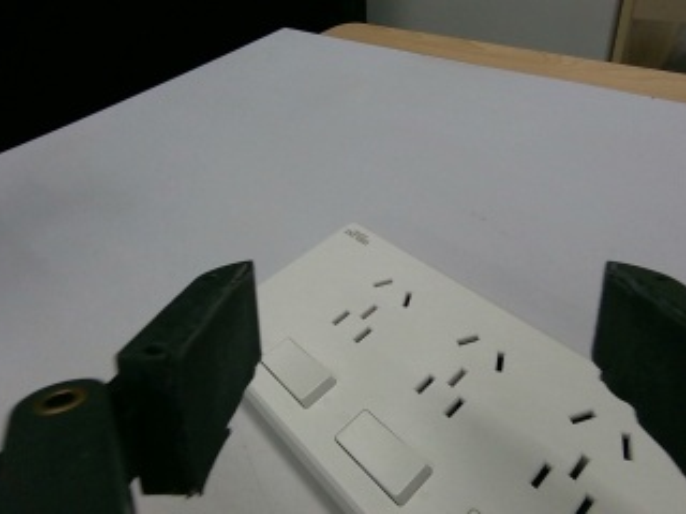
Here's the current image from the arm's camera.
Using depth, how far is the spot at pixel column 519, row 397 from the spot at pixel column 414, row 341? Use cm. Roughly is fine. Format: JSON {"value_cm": 4}
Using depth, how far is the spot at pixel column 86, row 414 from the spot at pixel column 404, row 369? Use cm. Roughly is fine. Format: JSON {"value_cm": 11}
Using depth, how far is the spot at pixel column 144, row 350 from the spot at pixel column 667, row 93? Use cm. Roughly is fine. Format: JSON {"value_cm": 41}
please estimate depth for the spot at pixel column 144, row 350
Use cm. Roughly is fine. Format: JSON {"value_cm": 7}
